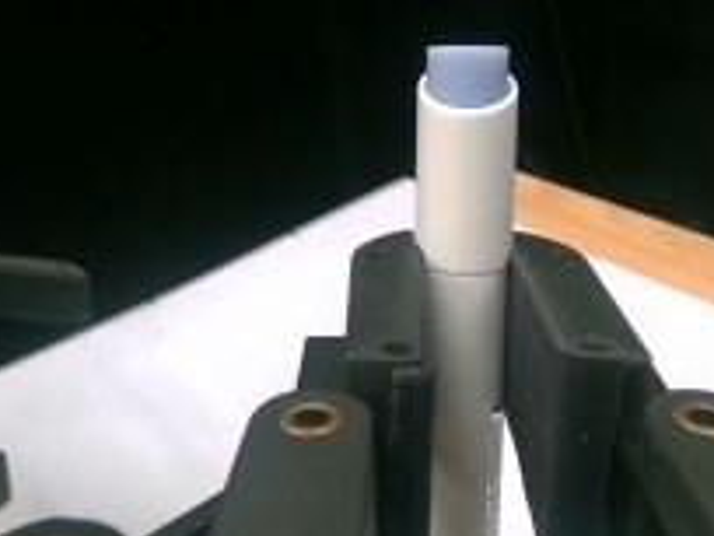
the surface at (264, 320) depth (from camera) - 52 cm
distance from the surface at (316, 96) to the surface at (264, 22) - 14 cm
estimated 3D distance, the surface at (372, 148) to the surface at (180, 204) - 37 cm
farther item, the surface at (705, 85) vs the surface at (36, 289) - The surface at (705, 85)
